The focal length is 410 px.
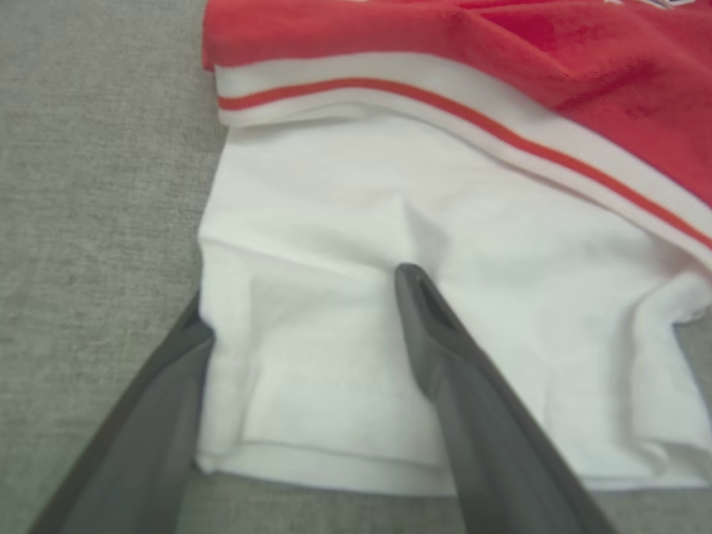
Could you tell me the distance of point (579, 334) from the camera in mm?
103

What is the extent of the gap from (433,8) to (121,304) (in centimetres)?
10.5

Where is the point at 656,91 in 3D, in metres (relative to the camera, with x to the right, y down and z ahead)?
(0.080, -0.047, 0.108)

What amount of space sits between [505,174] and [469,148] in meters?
0.013

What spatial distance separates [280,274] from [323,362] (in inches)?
0.90

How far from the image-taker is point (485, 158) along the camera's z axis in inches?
4.72

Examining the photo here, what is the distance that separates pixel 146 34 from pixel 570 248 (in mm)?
157

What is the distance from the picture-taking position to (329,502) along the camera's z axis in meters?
0.081

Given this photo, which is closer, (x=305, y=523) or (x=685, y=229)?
(x=305, y=523)

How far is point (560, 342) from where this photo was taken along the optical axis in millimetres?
102

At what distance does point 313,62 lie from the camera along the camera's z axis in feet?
0.334

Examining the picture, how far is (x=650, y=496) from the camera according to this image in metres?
0.096

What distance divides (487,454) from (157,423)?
52 millimetres

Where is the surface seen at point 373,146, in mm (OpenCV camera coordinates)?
(5, -36, 120)

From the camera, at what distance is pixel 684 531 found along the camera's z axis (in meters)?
0.095

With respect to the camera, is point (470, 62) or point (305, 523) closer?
point (305, 523)

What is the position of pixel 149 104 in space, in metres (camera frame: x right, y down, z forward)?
(-0.064, -0.050, 0.119)

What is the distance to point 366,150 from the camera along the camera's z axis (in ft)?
0.392

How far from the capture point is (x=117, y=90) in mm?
120

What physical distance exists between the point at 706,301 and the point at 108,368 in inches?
5.69

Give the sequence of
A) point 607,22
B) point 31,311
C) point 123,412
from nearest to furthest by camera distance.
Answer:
point 123,412 → point 31,311 → point 607,22

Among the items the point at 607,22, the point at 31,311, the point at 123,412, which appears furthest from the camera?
the point at 607,22
